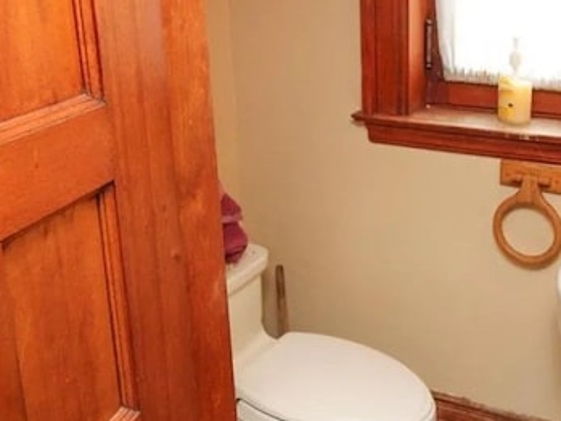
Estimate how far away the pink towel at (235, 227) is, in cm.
199.8
